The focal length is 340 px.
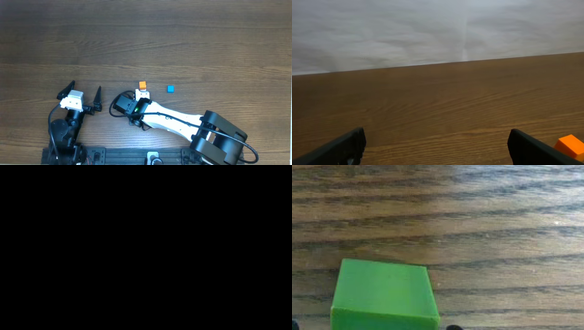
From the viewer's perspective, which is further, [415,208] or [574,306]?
[574,306]

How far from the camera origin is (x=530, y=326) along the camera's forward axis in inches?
4.74

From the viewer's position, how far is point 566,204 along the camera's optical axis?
0.341 ft

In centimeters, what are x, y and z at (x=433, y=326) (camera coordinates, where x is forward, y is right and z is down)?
(8.2, -0.1, 1.9)

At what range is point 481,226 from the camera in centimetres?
10.3

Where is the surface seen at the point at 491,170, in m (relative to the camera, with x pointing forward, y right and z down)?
(0.096, 0.014, -0.021)

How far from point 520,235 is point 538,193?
0.042ft

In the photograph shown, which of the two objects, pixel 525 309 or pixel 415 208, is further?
pixel 525 309

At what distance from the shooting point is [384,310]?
3.15 inches

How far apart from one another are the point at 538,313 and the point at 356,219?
0.067 meters

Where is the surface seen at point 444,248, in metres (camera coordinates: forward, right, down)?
(0.104, 0.002, 0.000)

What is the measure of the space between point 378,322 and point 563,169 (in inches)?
2.55

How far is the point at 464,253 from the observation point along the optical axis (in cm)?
10.5

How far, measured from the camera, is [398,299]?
0.086m

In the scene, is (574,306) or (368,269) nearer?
(368,269)

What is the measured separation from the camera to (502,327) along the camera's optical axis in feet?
0.390

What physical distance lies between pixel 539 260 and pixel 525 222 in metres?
0.014

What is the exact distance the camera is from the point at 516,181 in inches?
3.88

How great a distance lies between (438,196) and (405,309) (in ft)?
0.110

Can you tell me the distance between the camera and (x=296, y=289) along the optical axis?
3.98 inches
